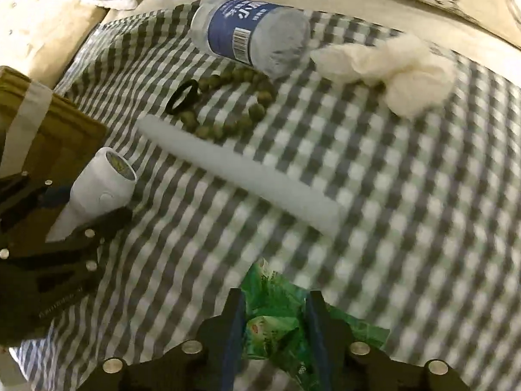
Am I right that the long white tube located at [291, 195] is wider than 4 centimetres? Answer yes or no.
no
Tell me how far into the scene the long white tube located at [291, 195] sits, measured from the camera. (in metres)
approximately 0.168 metres
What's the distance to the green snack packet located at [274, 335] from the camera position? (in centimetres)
approximately 11.4 centimetres
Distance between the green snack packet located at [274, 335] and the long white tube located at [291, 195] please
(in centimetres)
approximately 8.9 centimetres
